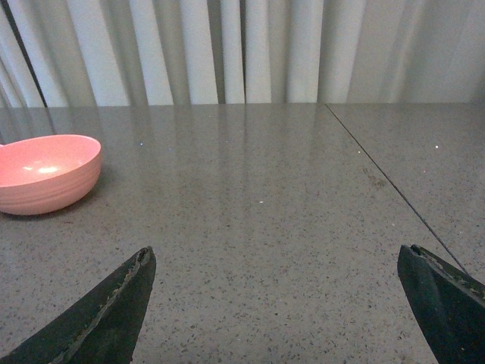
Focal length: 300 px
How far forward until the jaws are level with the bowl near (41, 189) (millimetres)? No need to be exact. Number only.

162

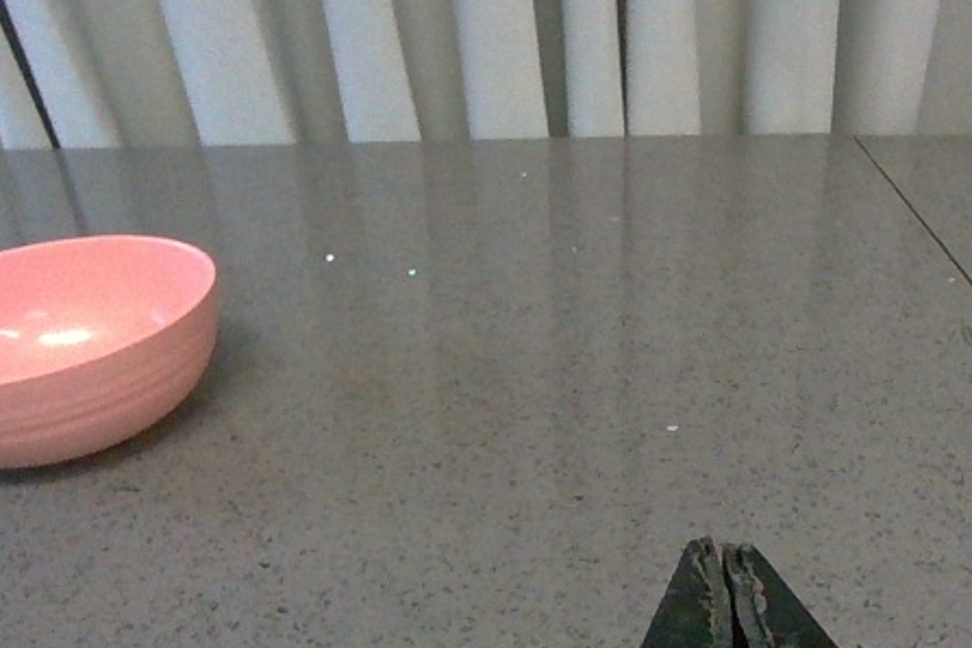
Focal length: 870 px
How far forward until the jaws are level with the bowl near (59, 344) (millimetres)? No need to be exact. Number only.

261

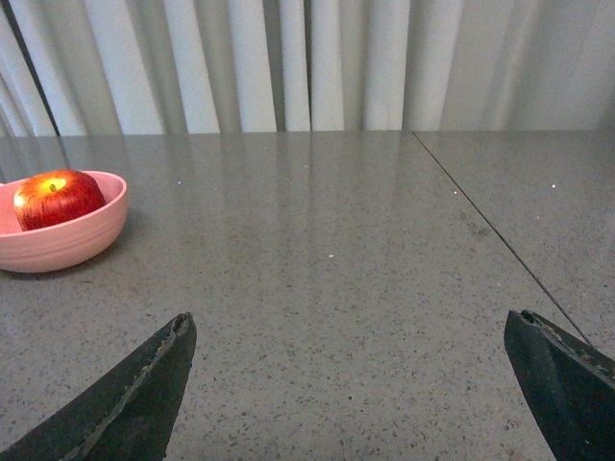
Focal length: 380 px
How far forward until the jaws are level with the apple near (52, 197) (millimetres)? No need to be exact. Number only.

209

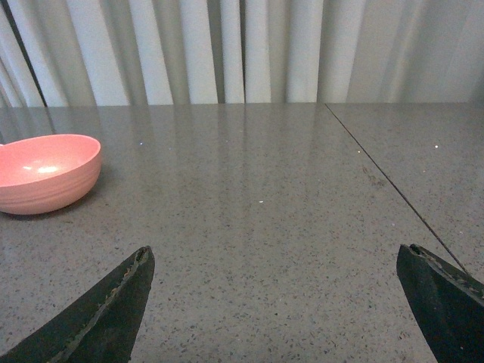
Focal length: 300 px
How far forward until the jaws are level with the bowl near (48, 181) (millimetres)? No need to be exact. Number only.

165

